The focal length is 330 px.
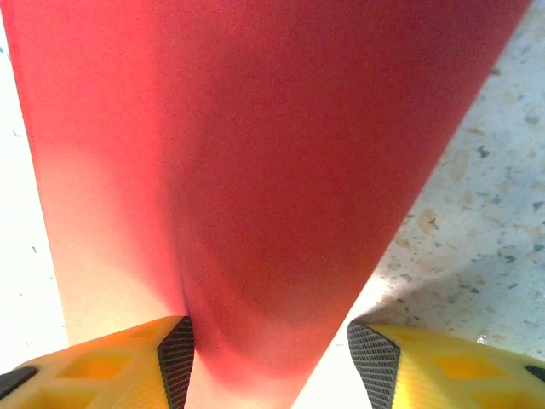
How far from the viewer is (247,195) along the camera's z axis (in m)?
0.08

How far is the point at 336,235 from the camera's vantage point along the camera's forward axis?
0.07m

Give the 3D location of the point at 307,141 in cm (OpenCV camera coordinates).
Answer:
(0.7, -1.3, 6.6)

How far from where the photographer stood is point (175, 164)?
0.08m

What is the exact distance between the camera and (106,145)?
0.08m

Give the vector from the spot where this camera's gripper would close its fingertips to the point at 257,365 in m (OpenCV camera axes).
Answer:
(-0.007, 0.016, 0.013)

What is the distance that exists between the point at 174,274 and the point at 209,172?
1.49 inches

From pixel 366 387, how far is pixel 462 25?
0.09 m

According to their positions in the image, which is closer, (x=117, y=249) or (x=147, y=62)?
(x=147, y=62)

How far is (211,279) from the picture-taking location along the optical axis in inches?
3.65

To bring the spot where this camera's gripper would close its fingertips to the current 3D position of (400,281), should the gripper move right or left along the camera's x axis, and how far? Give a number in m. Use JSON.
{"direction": "right", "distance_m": 0.028}

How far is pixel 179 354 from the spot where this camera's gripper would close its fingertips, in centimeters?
2.7

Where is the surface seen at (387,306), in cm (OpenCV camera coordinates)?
(2.8, 2.4, 8.2)

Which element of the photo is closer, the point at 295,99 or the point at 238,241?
the point at 295,99

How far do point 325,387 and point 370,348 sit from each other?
0.03m

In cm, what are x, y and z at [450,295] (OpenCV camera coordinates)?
(4.0, 2.0, 7.5)

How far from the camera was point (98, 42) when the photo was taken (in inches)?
2.67

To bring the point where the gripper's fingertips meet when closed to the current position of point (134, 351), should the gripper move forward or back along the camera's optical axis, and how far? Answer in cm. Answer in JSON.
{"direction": "back", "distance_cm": 2.4}

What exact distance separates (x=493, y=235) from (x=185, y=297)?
8.2 cm

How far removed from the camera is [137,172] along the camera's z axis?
82 millimetres

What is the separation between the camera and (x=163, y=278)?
100 millimetres

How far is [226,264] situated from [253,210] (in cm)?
1.9

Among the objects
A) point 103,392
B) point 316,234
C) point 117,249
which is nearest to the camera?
point 103,392

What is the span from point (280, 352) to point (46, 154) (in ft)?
0.28

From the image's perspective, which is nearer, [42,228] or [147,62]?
[147,62]

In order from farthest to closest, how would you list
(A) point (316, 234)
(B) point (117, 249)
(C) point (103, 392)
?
(B) point (117, 249)
(A) point (316, 234)
(C) point (103, 392)

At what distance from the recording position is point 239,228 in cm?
8.2
